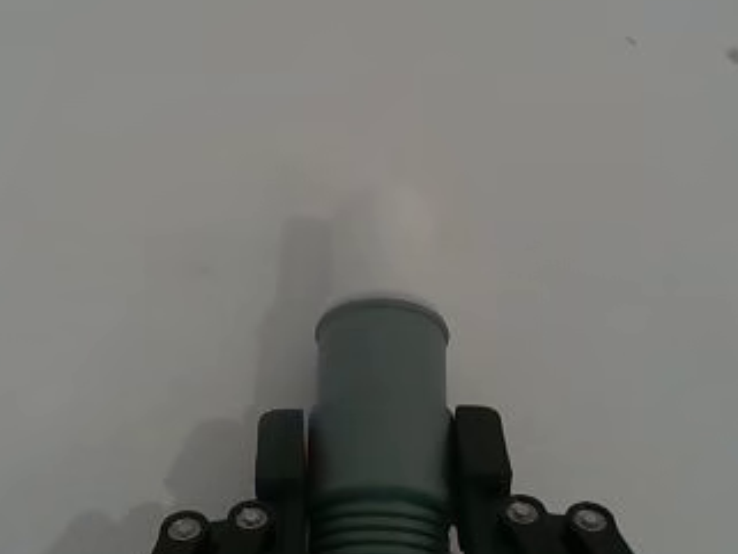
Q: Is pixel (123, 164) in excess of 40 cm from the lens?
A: No
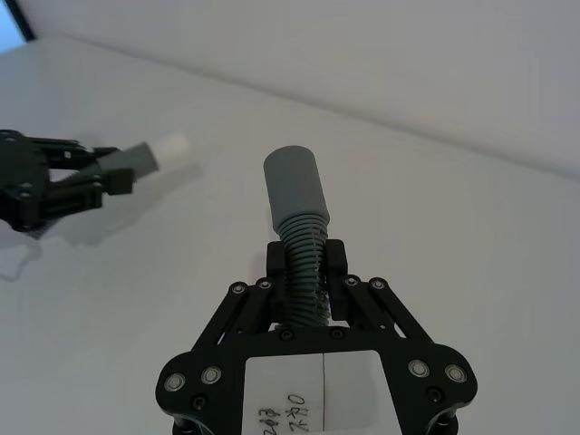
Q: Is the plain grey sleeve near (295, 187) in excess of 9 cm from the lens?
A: Yes
